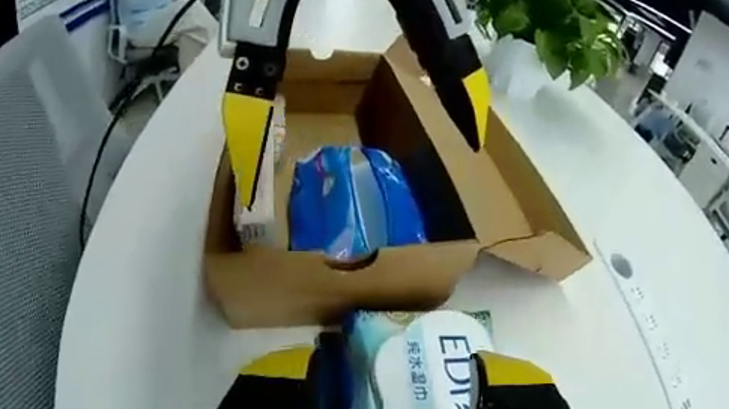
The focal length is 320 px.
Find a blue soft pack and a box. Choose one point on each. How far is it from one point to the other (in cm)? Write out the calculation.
Blue soft pack: pixel (353, 208), depth ≈ 21.4 cm
Box: pixel (466, 200), depth ≈ 21.1 cm
Gap in the image plane ≈ 7.6 cm
Depth gap = 21.4 - 21.1 = 0.3 cm
Total distance = √(gap in the image plane² + depth gap²) = √(7.6² + 0.3²) = 7.6 cm
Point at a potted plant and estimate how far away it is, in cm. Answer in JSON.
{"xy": [550, 24], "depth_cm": 46.7}
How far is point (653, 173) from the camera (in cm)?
58.8
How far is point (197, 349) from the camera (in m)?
0.17
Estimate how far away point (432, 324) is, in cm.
16.8
